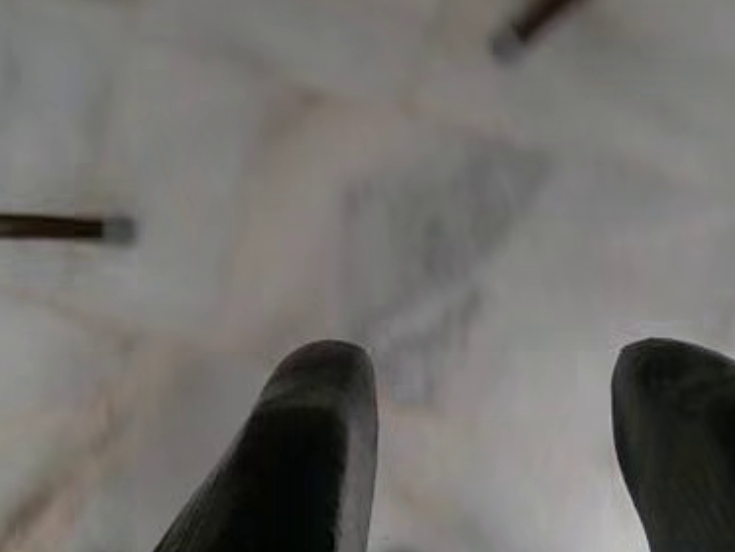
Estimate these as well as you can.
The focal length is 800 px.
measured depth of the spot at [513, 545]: 24.2 inches
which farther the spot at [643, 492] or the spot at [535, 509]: the spot at [535, 509]
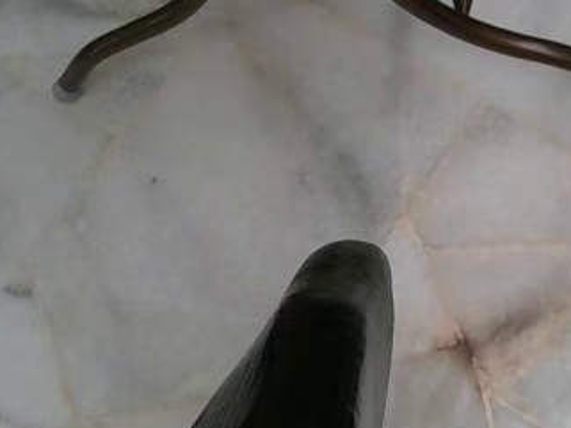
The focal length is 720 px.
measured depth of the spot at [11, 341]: 31.1 inches
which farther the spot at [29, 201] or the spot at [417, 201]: the spot at [29, 201]
